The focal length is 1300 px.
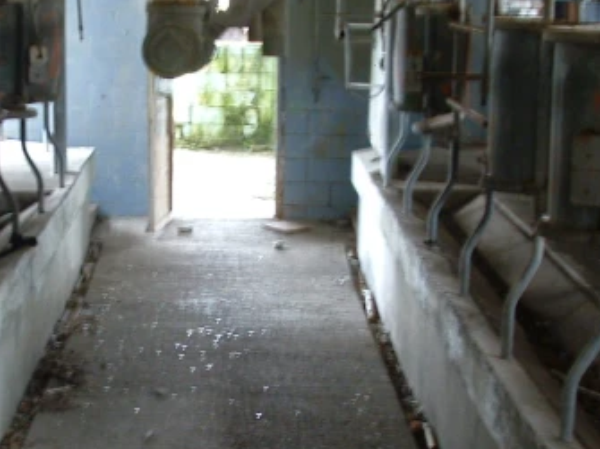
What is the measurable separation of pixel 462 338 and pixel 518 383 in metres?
0.68

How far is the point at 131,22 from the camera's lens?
1035cm

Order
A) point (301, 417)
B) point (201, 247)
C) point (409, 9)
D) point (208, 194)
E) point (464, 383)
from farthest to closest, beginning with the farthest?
point (208, 194), point (201, 247), point (409, 9), point (301, 417), point (464, 383)

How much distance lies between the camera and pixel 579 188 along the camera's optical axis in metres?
3.26

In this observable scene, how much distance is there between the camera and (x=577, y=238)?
11.0ft

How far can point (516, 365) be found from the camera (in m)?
4.02

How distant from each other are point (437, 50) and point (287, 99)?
4.28 m

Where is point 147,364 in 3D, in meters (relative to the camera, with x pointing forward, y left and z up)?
(6.29, 0.74, -0.68)

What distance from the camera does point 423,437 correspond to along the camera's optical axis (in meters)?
5.31

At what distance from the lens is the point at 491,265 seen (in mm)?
5847

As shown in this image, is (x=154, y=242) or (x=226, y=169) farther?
(x=226, y=169)

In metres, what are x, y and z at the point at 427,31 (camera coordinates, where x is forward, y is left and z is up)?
(6.30, -0.61, 0.93)

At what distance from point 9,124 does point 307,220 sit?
102 inches

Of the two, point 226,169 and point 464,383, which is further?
point 226,169

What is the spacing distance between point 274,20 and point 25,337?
3310 mm

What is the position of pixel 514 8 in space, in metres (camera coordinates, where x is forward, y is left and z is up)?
(7.44, -1.20, 1.22)

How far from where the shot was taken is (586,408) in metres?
3.87

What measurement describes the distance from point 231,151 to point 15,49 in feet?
36.1

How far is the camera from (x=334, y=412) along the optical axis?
562 cm

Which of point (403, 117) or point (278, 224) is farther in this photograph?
point (278, 224)

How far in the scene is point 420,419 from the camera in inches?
217

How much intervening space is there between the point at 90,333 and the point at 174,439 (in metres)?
1.78

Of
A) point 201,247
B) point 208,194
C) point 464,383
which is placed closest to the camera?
point 464,383
